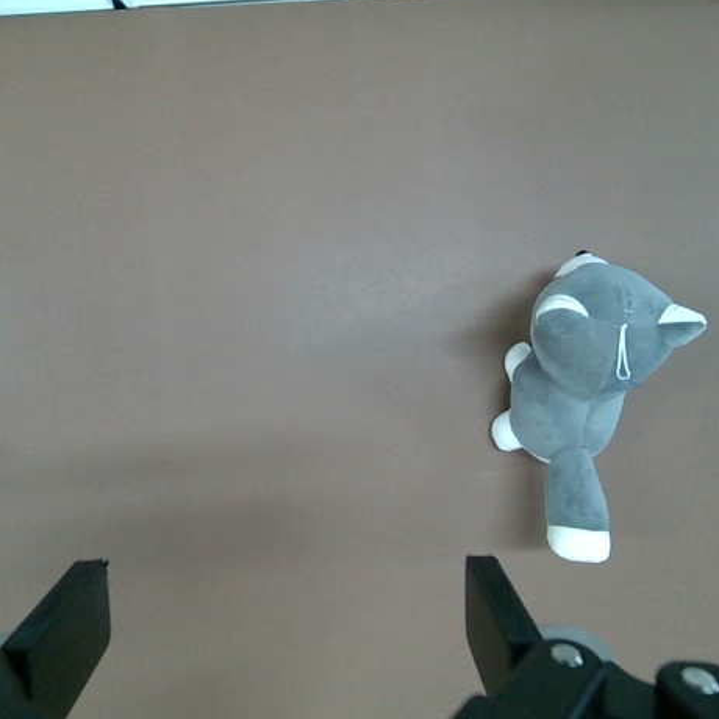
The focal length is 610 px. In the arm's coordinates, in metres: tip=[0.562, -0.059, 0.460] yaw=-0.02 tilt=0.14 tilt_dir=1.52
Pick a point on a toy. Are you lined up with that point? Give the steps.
Toy: pixel (607, 327)
Spot straight below the gripper: (311, 414)
Error right in the image: about 0.240 m
Error up in the image: about 0.079 m
Image right, in the arm's axes = (cos(yaw), sin(yaw)) = (cos(-0.02), sin(-0.02)) = (1.000, -0.020)
Image up, in the arm's axes = (-sin(yaw), cos(yaw)) = (0.020, 1.000)
Move = error right * image right + error up * image up = 0.240 * (1.000, -0.020) + 0.079 * (0.020, 1.000) = (0.242, 0.074) m
Goal = tip + move = (0.562, -0.059) + (0.242, 0.074) = (0.804, 0.015) m
Distance to move = sqrt(0.242^2 + 0.074^2) = 0.253 m
Lined up (within 0.02 m)? 0.253 >= 0.02, so no
